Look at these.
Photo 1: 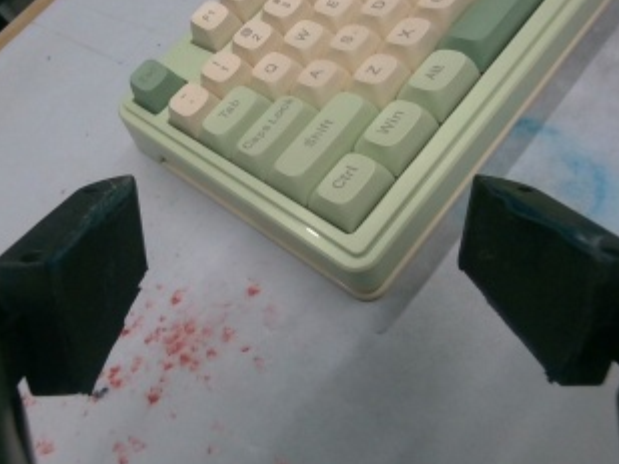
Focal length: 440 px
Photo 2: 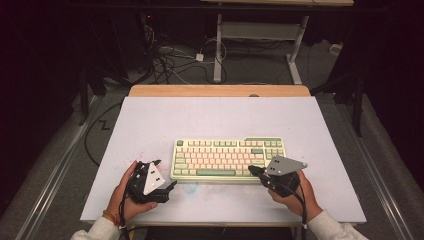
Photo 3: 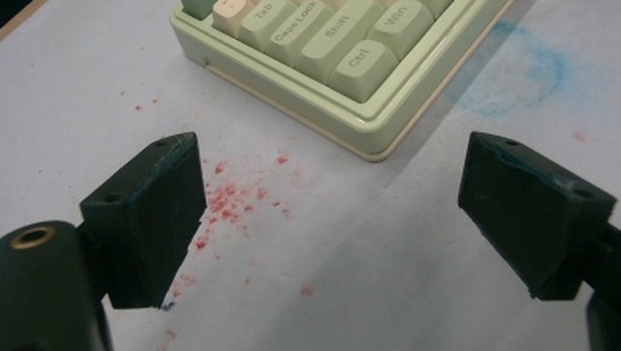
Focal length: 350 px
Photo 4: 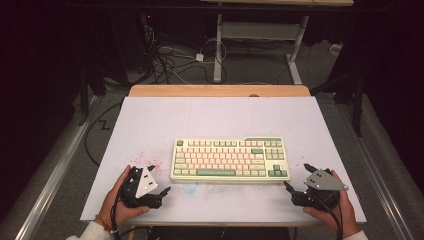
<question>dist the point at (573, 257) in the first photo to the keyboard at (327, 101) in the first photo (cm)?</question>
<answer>10.0 cm.</answer>
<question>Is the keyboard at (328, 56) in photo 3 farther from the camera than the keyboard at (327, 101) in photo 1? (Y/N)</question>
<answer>N.</answer>
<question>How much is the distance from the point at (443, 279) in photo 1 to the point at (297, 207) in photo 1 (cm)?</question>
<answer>5.1 cm.</answer>
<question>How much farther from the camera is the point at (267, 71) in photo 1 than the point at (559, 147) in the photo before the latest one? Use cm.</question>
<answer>4.6 cm.</answer>
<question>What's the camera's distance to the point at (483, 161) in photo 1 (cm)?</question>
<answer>14.9 cm.</answer>
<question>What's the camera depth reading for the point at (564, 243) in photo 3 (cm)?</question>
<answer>6.9 cm.</answer>
